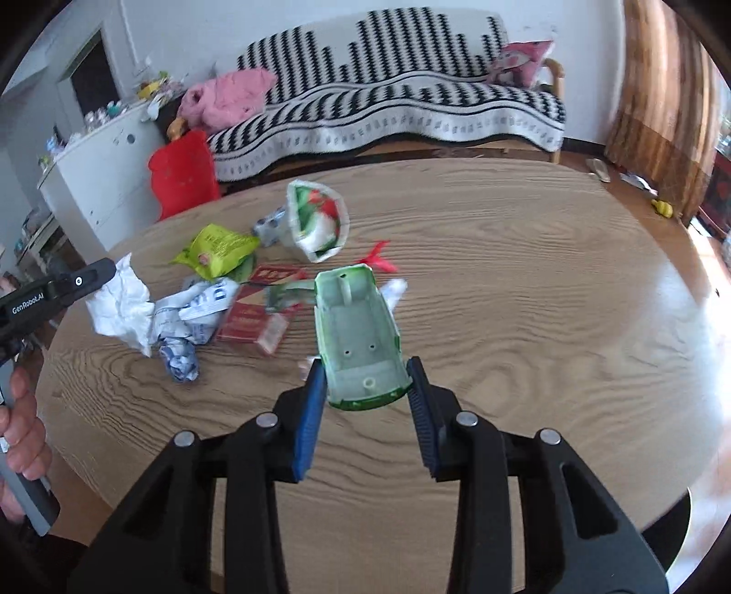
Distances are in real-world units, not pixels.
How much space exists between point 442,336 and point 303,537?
0.178 meters

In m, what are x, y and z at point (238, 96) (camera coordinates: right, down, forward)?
(-0.609, -0.962, 0.972)

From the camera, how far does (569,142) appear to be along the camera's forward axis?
1318 millimetres

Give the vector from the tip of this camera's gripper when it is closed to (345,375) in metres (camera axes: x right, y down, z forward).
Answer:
(-0.010, -0.005, -0.014)

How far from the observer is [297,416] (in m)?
0.081

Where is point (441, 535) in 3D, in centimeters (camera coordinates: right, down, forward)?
(4.4, 14.0, 11.8)

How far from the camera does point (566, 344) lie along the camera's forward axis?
0.590ft

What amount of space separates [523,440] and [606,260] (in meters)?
0.275

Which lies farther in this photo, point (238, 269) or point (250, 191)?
point (250, 191)

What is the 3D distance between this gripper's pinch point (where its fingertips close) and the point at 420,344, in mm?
88

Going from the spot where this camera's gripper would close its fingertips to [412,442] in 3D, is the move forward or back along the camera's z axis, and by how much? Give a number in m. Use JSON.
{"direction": "forward", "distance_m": 0.033}

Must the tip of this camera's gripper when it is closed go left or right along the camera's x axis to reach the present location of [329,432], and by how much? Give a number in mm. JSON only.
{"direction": "left", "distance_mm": 27}

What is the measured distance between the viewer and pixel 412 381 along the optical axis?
107mm

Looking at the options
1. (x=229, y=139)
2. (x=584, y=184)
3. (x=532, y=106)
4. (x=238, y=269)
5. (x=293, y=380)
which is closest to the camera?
(x=293, y=380)

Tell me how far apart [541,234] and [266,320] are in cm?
29.3

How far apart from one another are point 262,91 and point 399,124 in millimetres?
795

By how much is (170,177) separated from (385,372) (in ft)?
4.135

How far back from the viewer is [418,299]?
23.6cm

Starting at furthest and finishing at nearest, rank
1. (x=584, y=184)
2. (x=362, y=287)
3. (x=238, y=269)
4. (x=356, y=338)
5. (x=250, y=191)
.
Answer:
(x=250, y=191) → (x=584, y=184) → (x=238, y=269) → (x=362, y=287) → (x=356, y=338)

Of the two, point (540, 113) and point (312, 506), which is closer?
point (312, 506)

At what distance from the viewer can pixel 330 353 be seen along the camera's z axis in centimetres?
12.1

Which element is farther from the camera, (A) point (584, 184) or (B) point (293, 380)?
(A) point (584, 184)

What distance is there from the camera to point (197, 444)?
0.062 m

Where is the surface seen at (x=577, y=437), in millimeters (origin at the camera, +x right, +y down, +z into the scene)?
(143, 94, 134)

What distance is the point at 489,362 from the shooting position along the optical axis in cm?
18.7

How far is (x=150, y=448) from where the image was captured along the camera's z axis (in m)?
0.175

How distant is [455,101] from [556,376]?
0.924 m
